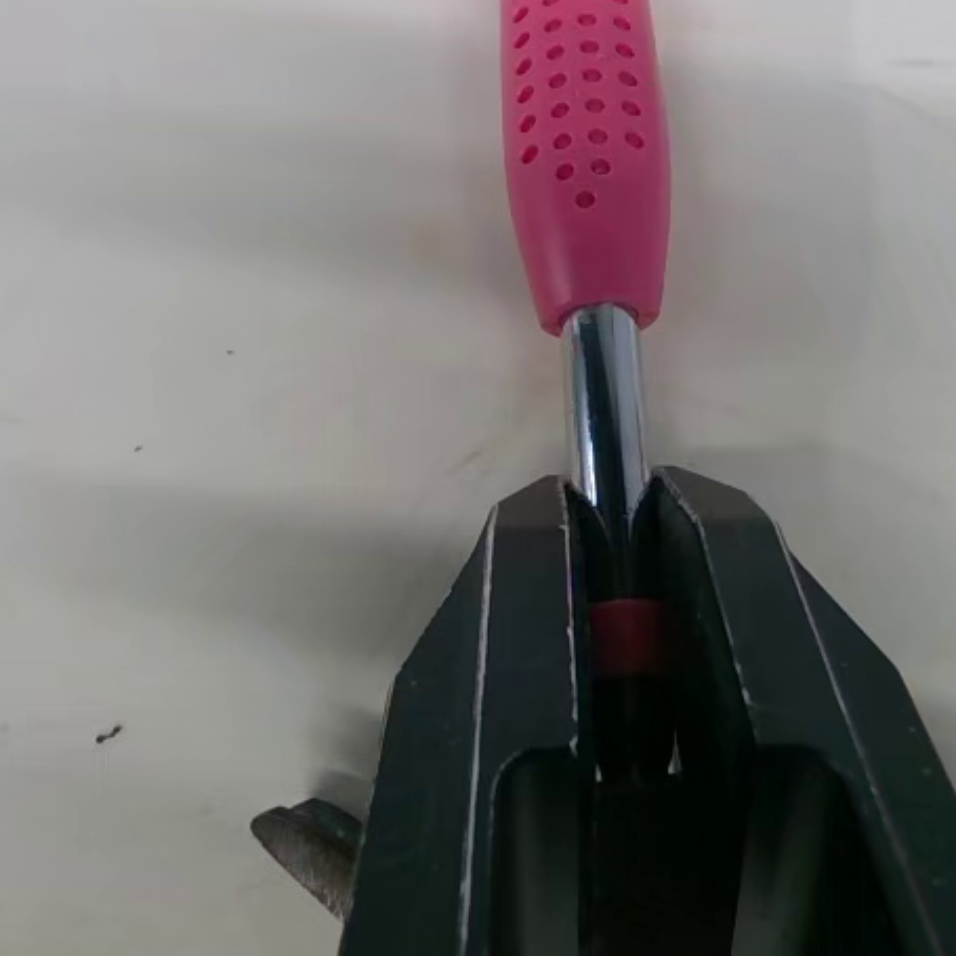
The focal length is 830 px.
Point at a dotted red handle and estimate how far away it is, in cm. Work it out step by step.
Position in the image: (583, 106)
Edges: (505, 141), (667, 139)
Span in the image = √((667 - 505)² + (141 - 139)²) = 162 px
Physical span ≈ 2.1 cm
Depth = focal length × physical span / span in the image = 830 × 2.1 / 162 = 10.8 cm
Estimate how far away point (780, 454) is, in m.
0.104
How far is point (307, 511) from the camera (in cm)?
10.4
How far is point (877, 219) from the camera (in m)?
0.117
